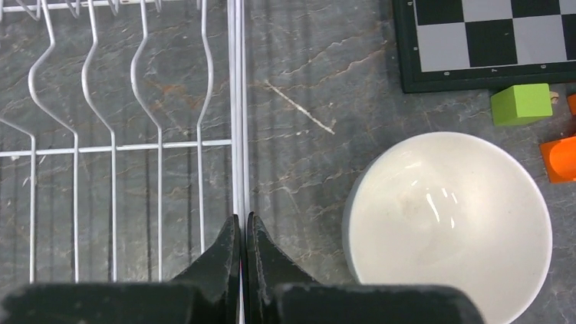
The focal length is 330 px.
Work out how far left or right the white bowl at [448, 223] is from the claw.
(A) 14.1 cm to the left
(B) 14.1 cm to the right

(B)

left or right to line up w/ the green cube?
(A) left
(B) right

(B)

